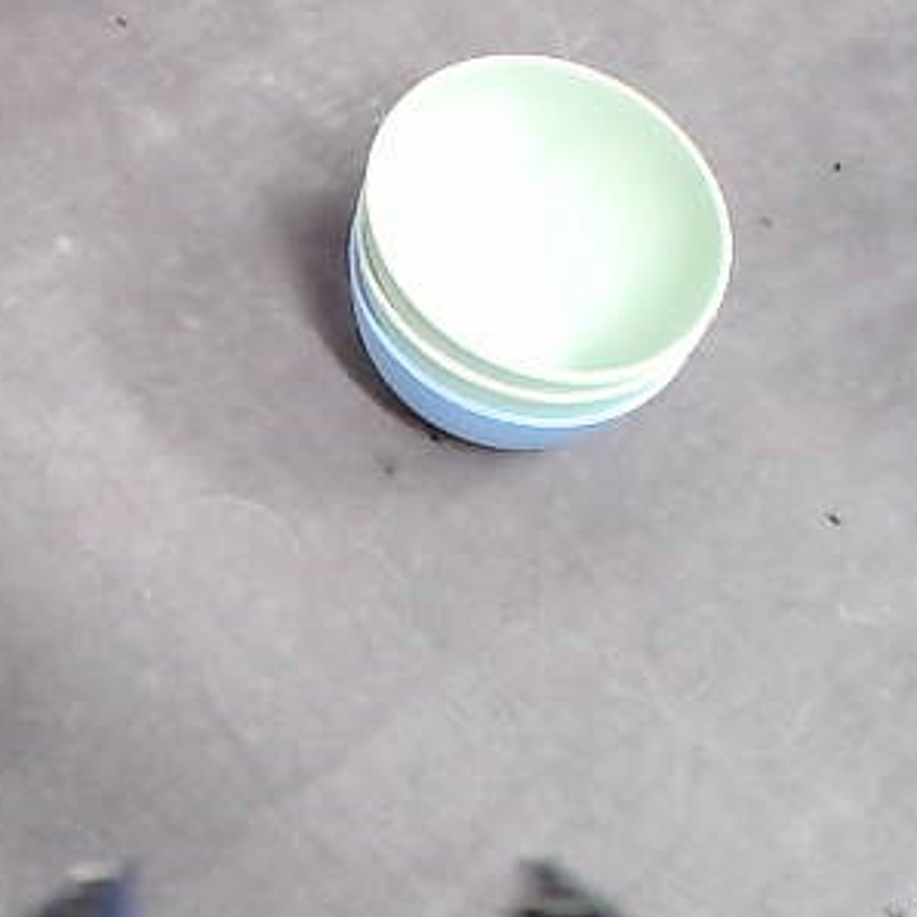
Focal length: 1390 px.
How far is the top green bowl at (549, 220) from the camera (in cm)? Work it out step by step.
Actual size: about 14.2 cm
Edges: (380, 136), (716, 304)
Size in the image = sqrt((716 - 380)^2 + (304 - 136)^2) = 376 px
Distance = focal length * actual size / size in the image = 1390 * 14.2 / 376 = 52.5 cm
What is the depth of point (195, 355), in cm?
56.1
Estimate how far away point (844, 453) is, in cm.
58.8
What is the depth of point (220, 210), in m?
0.59
